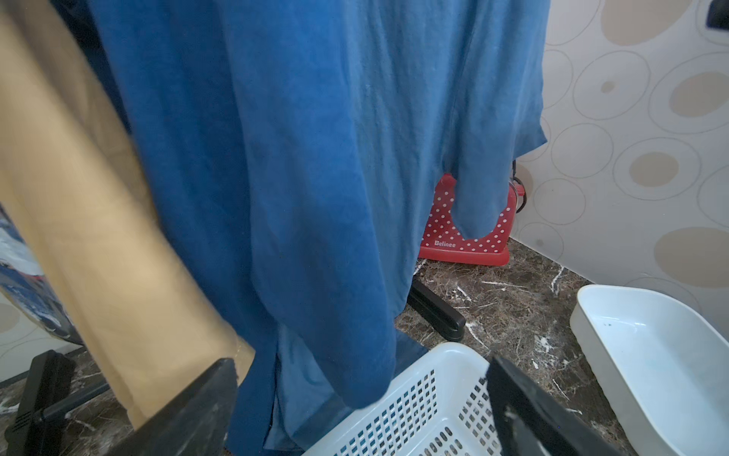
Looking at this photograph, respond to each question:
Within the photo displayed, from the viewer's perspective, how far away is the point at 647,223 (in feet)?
1.572

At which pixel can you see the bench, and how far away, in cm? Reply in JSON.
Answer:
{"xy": [513, 307], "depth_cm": 48.6}

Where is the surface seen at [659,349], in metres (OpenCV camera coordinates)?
(0.478, 0.184, 0.408)

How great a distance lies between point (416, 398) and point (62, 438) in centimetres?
48.3

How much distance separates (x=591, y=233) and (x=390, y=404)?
574 mm

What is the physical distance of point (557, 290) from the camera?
51.2 cm

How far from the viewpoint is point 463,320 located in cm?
42.2

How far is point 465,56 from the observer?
22.1cm

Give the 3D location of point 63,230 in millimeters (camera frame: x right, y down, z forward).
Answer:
(-106, 1, 90)

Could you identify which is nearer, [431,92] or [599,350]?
[431,92]

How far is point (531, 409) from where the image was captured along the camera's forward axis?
0.072 m

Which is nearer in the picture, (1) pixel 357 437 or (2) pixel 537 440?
(2) pixel 537 440

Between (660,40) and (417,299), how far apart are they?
1.802 feet

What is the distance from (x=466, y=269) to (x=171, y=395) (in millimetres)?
555

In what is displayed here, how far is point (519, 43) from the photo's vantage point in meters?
0.200

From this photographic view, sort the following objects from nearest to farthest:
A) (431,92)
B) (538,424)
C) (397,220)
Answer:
(538,424) → (431,92) → (397,220)

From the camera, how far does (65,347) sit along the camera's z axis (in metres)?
0.454

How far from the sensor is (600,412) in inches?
13.68
